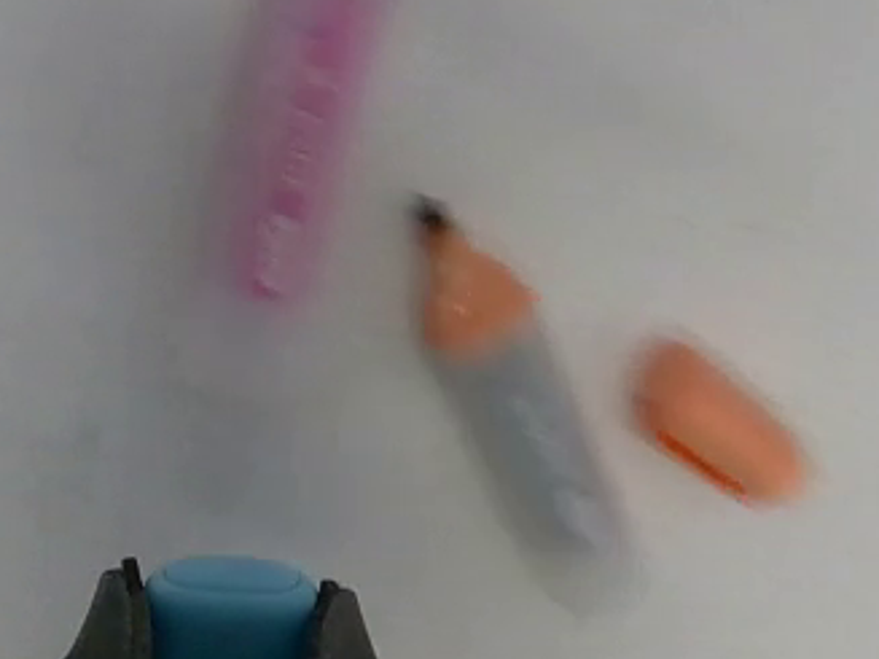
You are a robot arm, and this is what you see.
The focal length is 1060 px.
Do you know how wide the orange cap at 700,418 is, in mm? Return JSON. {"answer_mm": 18}
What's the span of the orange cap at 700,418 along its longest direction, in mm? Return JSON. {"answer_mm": 44}
